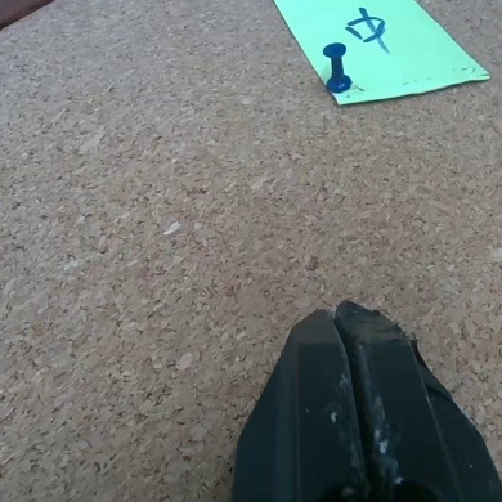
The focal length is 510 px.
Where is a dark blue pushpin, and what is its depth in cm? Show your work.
Pixel: (337, 71)
Endpoints: (335, 42), (339, 91)
Span in pixels = √((339 - 335)² + (91 - 42)²) = 49 px
Actual span ≈ 1.4 cm
Depth = focal length × actual span / span in pixels = 510 × 1.4 / 49 = 14.6 cm
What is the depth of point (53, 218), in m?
0.123
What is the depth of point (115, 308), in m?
0.109
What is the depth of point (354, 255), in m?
0.118
